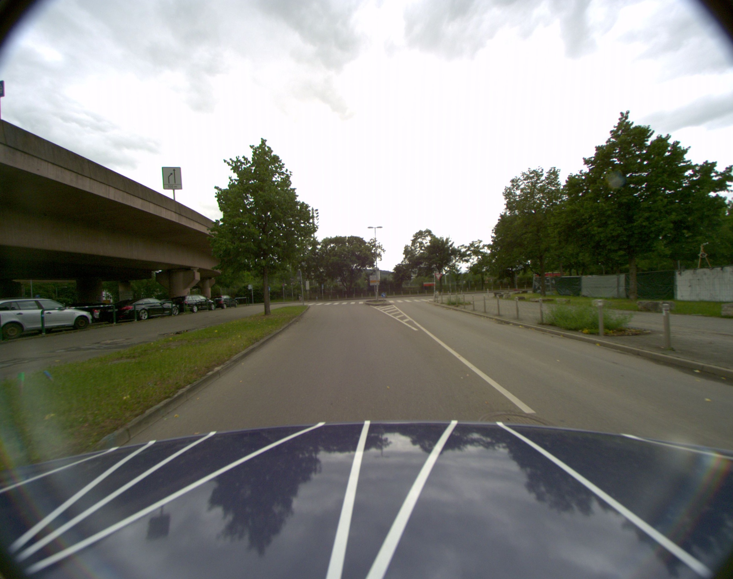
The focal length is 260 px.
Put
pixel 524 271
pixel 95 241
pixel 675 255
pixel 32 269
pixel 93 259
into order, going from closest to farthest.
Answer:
pixel 95 241
pixel 93 259
pixel 32 269
pixel 675 255
pixel 524 271

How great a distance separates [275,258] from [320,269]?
3708 centimetres

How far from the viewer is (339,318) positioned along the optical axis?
49.7 feet

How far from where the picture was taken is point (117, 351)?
7441 mm

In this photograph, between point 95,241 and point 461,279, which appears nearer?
point 95,241

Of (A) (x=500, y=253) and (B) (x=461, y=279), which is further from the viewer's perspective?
(B) (x=461, y=279)

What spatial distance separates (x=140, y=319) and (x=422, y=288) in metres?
50.1

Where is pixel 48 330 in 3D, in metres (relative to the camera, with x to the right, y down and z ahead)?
(-12.92, 1.53, 10.41)

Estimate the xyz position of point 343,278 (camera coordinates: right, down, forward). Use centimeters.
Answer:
(-546, -304, 5751)

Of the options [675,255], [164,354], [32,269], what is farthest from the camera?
[675,255]

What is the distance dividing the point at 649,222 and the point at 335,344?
50.9 ft

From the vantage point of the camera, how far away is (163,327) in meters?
12.3

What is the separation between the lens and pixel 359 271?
55.9 meters

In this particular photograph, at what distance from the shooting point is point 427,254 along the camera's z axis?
50666 millimetres

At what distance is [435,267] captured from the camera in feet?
174

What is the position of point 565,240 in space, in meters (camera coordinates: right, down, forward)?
(11.94, -3.12, 15.54)

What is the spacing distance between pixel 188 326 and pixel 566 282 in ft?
96.8

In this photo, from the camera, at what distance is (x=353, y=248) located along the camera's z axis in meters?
49.3

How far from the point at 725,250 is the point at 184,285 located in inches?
2539

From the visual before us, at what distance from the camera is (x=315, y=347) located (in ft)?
25.4

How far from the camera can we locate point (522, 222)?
2038 cm

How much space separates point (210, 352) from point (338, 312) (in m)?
13.2
